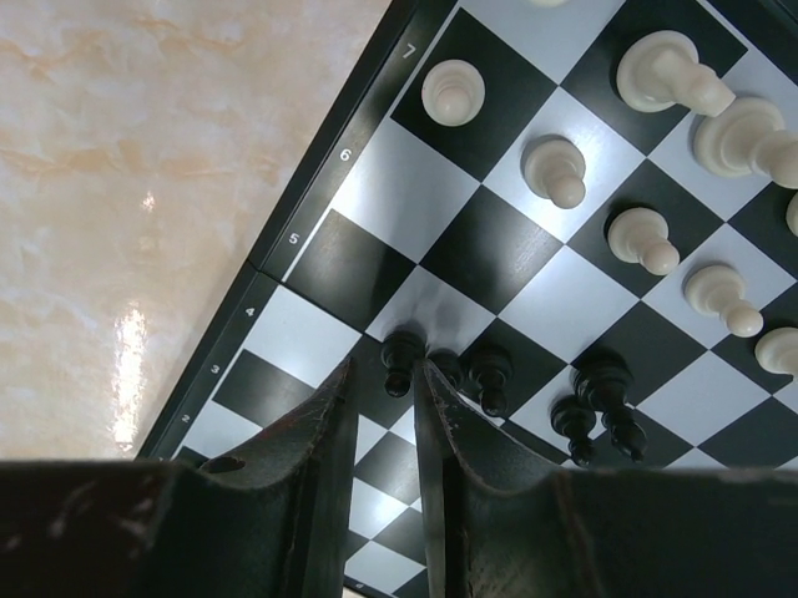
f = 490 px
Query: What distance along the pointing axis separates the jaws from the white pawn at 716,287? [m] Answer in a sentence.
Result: The axial distance from the jaws to the white pawn at 716,287 is 0.012 metres.
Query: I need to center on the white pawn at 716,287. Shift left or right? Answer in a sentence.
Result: The white pawn at 716,287 is positioned to the gripper's right.
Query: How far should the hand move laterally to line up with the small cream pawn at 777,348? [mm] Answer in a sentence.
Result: The left-right offset of the small cream pawn at 777,348 with respect to the end effector is 120 millimetres right.
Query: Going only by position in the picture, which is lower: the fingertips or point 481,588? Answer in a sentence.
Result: Point 481,588 is lower in the picture.
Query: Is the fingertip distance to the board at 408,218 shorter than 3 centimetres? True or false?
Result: false
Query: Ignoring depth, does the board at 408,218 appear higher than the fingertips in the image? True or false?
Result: True.
